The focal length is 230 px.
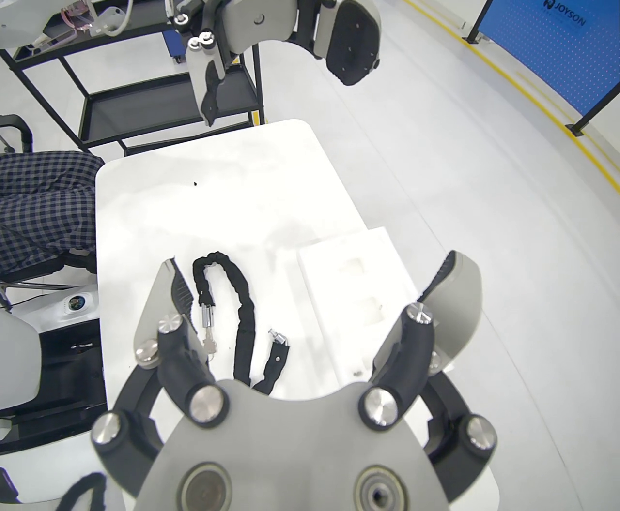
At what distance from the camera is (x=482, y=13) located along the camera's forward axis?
2175 millimetres

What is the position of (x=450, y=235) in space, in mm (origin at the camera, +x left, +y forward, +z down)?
(-839, 1290, -56)

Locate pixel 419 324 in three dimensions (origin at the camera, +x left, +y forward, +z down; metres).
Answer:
(-0.040, 0.078, 0.027)

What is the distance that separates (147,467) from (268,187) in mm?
573

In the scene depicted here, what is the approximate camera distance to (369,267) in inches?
19.12

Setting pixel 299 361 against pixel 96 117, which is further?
pixel 96 117

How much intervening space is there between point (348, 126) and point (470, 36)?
7.534ft

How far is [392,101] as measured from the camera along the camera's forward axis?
176.3cm

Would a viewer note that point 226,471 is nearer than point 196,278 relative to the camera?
Yes

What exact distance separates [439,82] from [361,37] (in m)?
2.499

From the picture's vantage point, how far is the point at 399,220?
4.287 ft

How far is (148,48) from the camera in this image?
190.6 cm

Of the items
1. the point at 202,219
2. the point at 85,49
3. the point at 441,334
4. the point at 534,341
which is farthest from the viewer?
the point at 534,341

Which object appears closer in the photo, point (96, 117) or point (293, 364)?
point (293, 364)

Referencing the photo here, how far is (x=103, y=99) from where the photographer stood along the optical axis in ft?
3.376

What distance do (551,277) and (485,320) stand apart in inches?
22.54

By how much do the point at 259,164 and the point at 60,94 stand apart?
2305mm

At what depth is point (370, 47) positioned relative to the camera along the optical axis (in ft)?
0.495

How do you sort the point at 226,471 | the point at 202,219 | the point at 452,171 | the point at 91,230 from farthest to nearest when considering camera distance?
1. the point at 452,171
2. the point at 91,230
3. the point at 202,219
4. the point at 226,471

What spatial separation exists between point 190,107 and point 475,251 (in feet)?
5.401

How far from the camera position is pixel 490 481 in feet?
1.182

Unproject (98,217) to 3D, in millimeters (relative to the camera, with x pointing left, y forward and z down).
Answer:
(484, 523, -67)

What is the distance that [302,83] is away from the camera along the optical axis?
1757 millimetres
